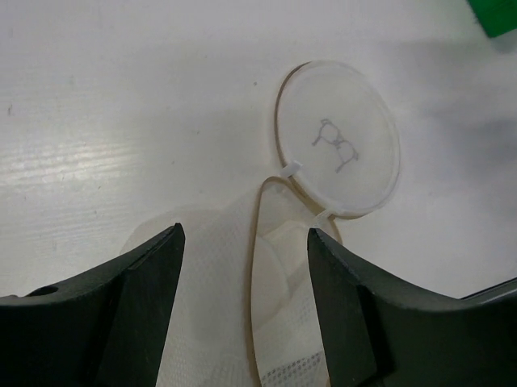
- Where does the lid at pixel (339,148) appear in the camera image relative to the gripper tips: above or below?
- above
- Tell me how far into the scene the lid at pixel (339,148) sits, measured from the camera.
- ~33.4 cm
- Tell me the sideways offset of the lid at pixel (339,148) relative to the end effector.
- 9.1 cm right
